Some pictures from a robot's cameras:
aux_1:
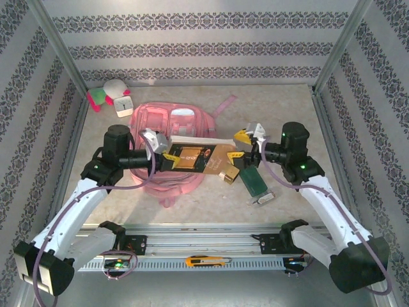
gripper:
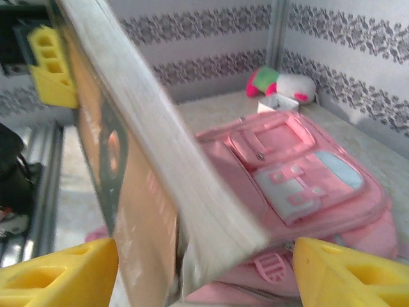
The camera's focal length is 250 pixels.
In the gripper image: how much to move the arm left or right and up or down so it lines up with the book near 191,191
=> left 0.005 meters, up 0.023 meters
